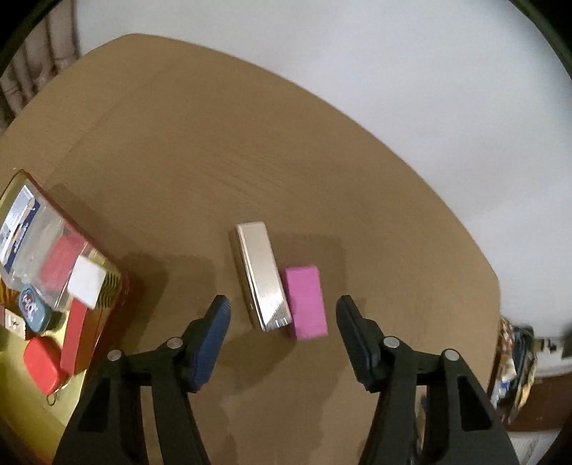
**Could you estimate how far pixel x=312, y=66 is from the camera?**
24.6 cm.

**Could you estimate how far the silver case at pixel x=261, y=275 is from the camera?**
15.4 cm.

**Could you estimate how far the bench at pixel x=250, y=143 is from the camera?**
21.2 cm.

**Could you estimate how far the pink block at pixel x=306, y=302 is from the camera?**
16.5 cm.

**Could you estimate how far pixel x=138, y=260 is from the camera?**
14.4 cm.

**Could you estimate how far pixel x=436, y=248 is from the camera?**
29.2 cm.

